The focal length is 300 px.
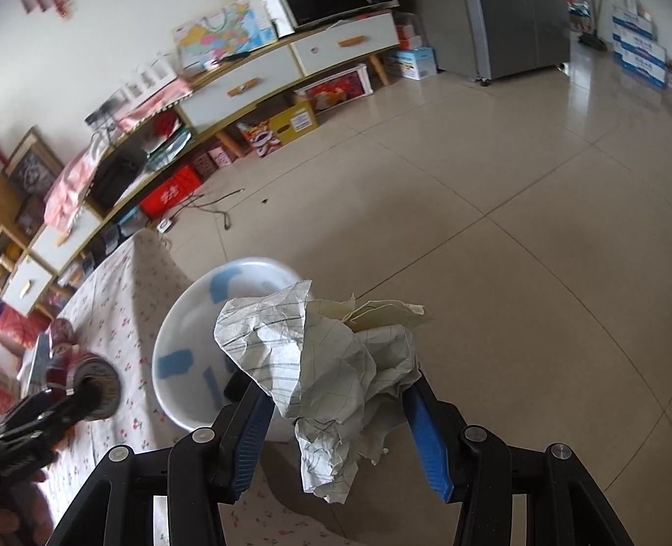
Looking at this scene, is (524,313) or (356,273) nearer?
(524,313)

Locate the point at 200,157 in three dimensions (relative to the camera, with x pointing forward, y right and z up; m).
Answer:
(1.151, -0.581, 0.508)

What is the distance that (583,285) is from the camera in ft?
1.494

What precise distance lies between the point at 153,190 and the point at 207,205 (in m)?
0.311

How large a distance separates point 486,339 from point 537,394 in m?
0.137

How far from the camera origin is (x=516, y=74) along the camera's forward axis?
105.3 centimetres

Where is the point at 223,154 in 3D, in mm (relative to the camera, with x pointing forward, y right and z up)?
(1162, -476, 514)

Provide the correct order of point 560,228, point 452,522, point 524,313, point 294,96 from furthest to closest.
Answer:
1. point 294,96
2. point 560,228
3. point 524,313
4. point 452,522

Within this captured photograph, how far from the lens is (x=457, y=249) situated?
60.2 centimetres

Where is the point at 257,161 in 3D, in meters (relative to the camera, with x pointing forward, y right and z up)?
(1.120, -0.310, 0.446)

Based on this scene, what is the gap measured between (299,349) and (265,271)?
0.242m

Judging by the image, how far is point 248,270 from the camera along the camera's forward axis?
0.323m

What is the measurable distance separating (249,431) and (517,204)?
2.434ft

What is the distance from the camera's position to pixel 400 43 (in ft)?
3.646

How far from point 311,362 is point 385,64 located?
1578 mm

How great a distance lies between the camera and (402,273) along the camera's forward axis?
61.1 centimetres

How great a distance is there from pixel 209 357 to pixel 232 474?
32.4cm

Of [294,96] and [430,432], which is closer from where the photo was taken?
[430,432]

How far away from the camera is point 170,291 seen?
463 millimetres

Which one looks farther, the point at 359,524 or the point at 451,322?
the point at 451,322

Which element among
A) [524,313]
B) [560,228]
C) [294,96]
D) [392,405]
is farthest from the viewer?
[294,96]

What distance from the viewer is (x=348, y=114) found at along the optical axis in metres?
1.137

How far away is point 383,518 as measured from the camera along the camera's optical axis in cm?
35.7
